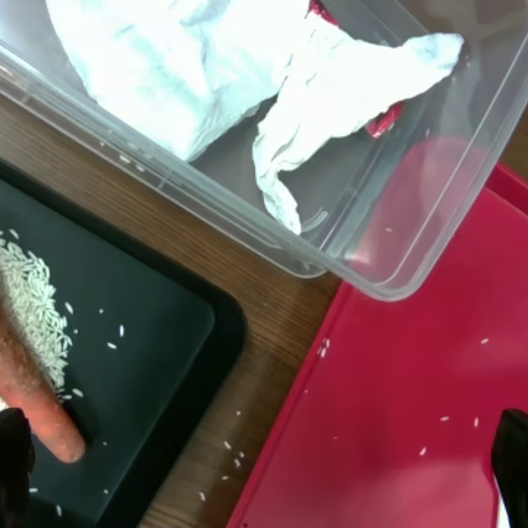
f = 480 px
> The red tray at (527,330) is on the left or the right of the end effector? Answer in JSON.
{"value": "right"}
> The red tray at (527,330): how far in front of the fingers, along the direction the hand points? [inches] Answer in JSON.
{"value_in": 9.5}
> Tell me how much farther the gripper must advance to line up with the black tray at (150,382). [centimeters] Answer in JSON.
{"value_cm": 15.7}
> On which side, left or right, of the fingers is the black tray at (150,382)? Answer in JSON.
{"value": "left"}
